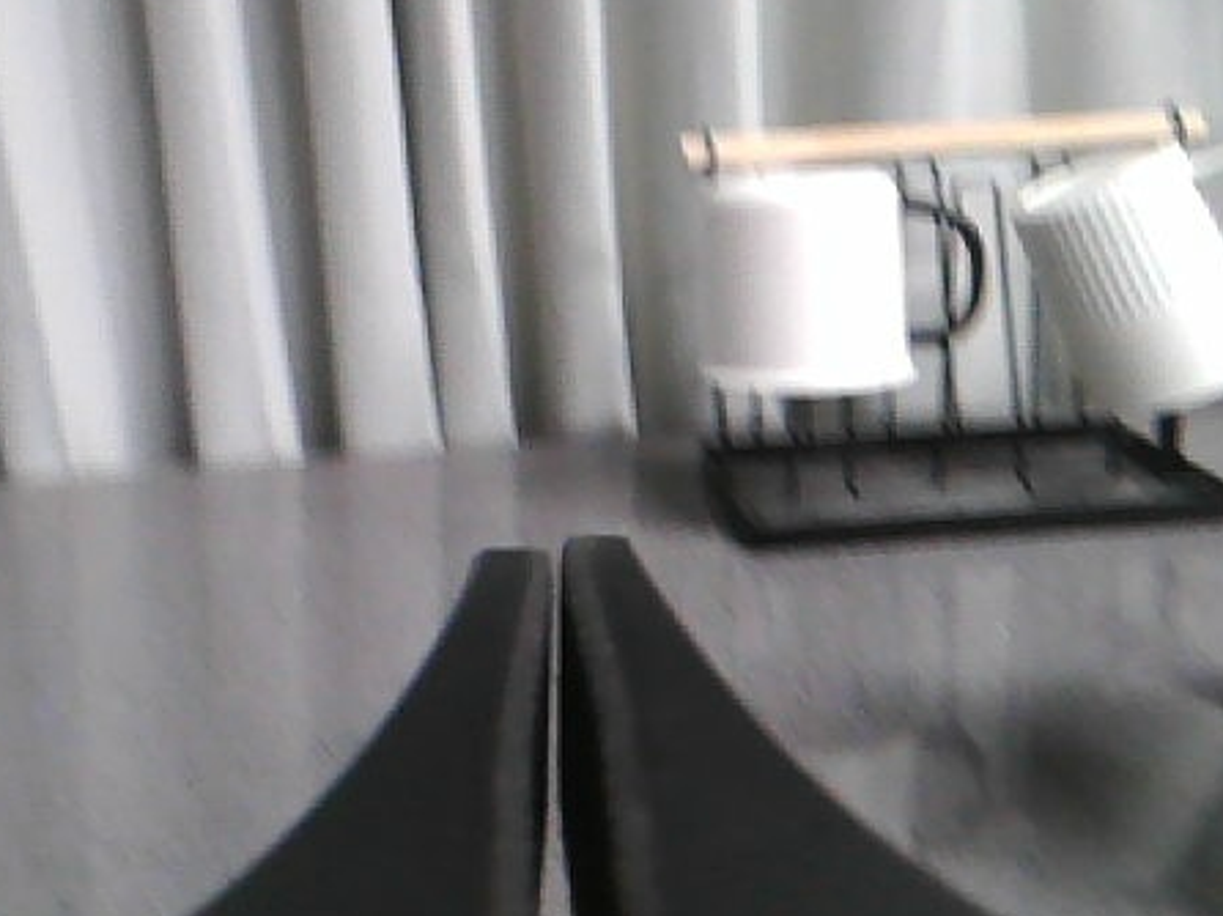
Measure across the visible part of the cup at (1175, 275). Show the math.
Physical size ~ 10.9 cm
Opposite edges: (1130, 157), (1221, 395)
Size in the image = sqrt((1221 - 1130)**2 + (395 - 157)**2) = 255 px
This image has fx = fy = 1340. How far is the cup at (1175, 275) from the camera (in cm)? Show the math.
Distance = focal length * physical size / size in the image = 1340 * 10.9 / 255 = 57.3 cm
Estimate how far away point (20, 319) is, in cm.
72.5
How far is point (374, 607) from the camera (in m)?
0.553
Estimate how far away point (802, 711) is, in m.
0.455
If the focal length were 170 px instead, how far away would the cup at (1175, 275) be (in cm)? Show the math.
Distance = focal length * physical size / size in the image = 170 * 10.9 / 255 = 7.3 cm
